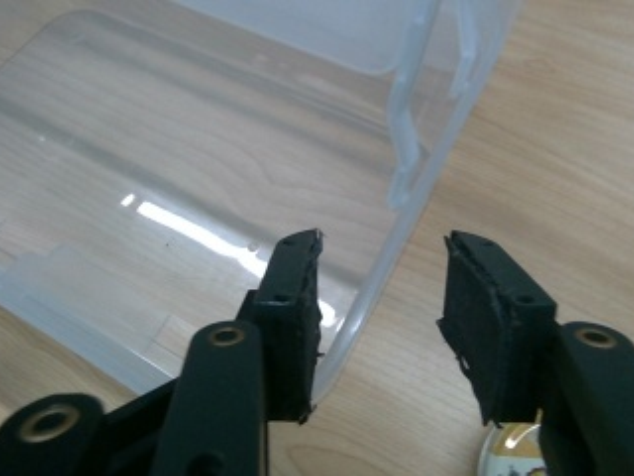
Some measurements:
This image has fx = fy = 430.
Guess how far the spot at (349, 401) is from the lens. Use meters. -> 0.204 m.
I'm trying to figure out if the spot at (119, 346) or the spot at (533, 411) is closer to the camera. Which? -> The spot at (533, 411).
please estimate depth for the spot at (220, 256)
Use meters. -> 0.240 m.
